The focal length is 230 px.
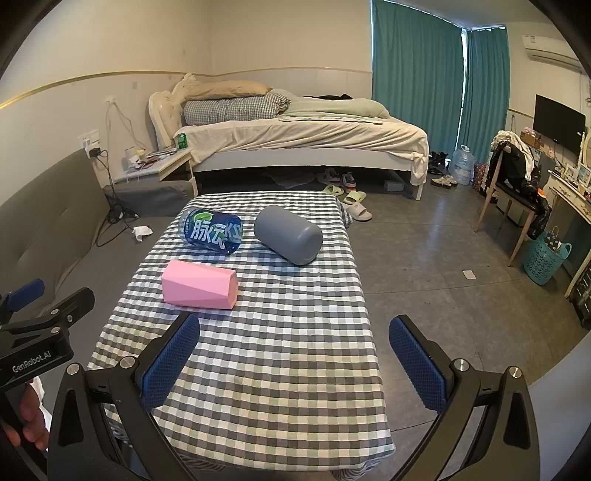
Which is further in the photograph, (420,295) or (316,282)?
(420,295)

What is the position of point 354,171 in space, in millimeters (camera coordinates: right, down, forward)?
(536, -707, 1965)

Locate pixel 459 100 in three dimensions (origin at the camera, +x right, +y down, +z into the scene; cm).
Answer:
(256.1, -231.0, 229.4)

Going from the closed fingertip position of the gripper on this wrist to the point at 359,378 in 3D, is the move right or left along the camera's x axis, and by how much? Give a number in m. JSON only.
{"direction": "right", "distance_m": 0.070}

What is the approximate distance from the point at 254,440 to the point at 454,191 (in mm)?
2637

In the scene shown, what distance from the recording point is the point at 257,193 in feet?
1.956

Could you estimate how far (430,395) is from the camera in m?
0.061

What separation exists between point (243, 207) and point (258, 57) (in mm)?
2873

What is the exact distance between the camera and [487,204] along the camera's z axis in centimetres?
119.5

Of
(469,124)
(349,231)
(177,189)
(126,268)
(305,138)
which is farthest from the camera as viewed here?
(469,124)

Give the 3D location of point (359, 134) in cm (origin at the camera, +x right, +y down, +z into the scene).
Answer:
(45.6, -81.1, 144.1)

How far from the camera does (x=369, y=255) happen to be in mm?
1182

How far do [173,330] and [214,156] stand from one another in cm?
171.6

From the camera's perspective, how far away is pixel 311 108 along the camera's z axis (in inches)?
70.37

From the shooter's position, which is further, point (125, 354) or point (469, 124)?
point (469, 124)

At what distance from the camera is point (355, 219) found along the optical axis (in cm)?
146.1

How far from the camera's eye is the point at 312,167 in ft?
6.400

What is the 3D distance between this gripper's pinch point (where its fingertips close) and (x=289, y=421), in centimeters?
14.7

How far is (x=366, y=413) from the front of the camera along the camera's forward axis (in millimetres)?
183

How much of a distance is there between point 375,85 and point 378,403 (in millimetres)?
3370

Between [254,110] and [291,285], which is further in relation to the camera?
[254,110]

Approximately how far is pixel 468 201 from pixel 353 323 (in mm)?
2362

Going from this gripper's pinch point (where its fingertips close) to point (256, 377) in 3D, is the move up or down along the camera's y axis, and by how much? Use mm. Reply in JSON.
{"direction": "down", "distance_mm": 107}

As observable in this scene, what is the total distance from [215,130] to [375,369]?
1.724 meters

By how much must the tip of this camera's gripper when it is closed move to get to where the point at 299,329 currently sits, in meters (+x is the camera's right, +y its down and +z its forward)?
(0.003, 0.065, 0.146)

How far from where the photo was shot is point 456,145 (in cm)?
275.2

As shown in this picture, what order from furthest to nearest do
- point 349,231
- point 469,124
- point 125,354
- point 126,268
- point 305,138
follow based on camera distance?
point 469,124 > point 305,138 > point 349,231 > point 126,268 > point 125,354
